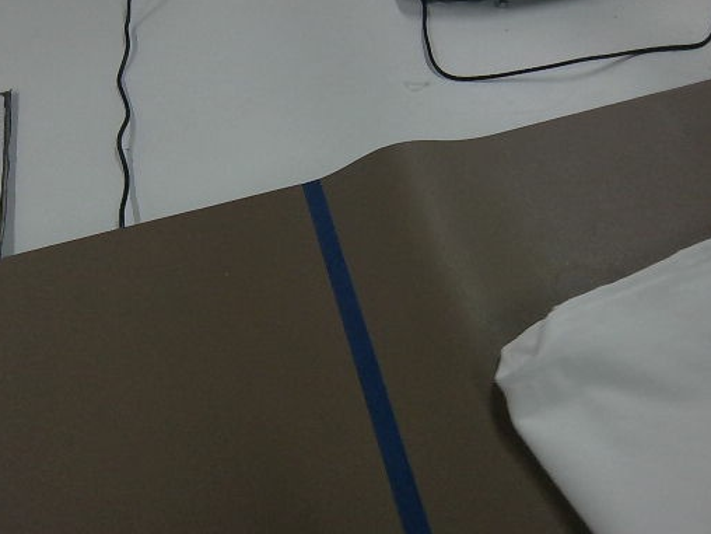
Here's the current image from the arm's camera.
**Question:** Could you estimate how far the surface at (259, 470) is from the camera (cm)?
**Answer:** approx. 26.9 centimetres

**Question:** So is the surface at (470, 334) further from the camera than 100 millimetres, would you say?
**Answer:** yes

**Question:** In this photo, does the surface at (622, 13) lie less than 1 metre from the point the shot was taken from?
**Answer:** yes

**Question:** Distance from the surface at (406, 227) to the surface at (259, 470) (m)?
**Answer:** approx. 0.141 metres

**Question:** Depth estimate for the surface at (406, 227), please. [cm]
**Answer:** approx. 33.6 centimetres

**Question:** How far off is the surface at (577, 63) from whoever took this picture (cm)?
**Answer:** approx. 56.1 centimetres

